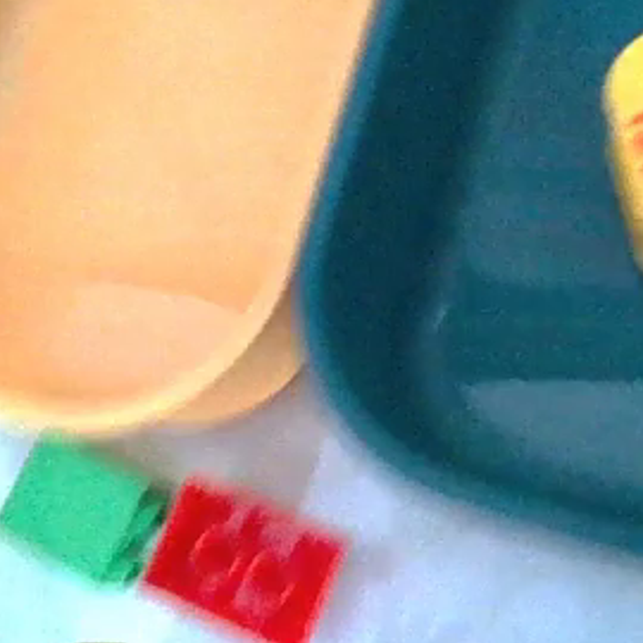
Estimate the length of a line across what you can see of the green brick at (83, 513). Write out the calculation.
Real size ≈ 3.3 cm
Opposite edges: (58, 565), (113, 454)
Apparent size = √((113 - 58)² + (565 - 454)²) = 124 px
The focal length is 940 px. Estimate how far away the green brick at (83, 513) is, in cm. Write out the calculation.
Depth = focal length · real size / apparent size = 940 · 3.3 / 124 = 25.0 cm
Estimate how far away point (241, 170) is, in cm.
28.9
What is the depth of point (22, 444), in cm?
28.4
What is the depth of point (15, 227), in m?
0.298
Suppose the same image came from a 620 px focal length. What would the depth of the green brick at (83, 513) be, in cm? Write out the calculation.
Depth = focal length · real size / apparent size = 620 · 3.3 / 124 = 16.5 cm
